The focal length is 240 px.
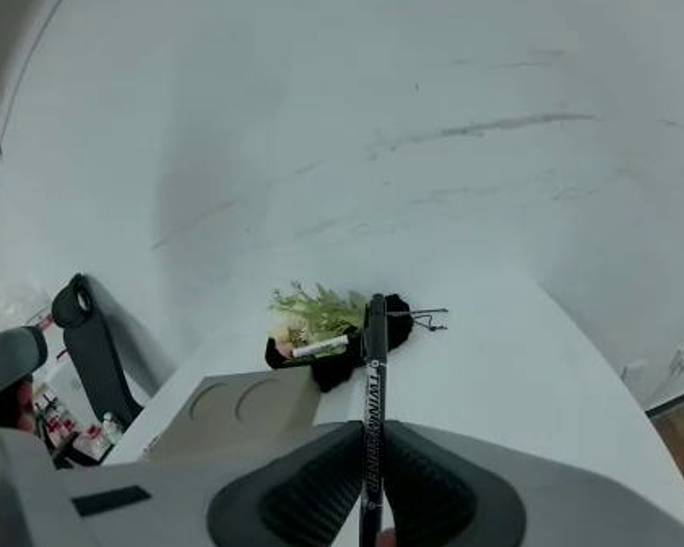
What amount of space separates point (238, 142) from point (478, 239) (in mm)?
499

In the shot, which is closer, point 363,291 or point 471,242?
point 471,242

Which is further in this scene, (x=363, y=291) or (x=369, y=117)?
(x=363, y=291)

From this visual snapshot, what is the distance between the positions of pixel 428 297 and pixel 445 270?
70 millimetres

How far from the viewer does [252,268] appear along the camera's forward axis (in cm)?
55.4

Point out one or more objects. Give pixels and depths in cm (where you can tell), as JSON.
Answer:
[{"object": "box", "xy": [314, 356]}, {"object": "pen", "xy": [372, 369], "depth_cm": 11.3}]

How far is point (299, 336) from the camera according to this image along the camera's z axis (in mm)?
426

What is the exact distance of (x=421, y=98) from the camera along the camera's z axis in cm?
35.0

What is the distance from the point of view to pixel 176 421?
32.6cm

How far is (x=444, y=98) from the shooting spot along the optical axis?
1.115ft

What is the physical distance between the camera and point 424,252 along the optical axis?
44.7 cm

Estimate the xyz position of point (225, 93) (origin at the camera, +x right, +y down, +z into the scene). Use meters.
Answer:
(-0.235, -0.355, 0.414)

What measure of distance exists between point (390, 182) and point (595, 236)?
1.403ft

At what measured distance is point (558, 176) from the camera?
329 millimetres

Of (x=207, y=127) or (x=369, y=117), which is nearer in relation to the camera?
(x=369, y=117)

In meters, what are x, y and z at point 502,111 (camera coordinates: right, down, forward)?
(0.257, -0.280, 0.321)

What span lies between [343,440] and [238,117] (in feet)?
1.79

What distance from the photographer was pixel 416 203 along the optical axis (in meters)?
0.42
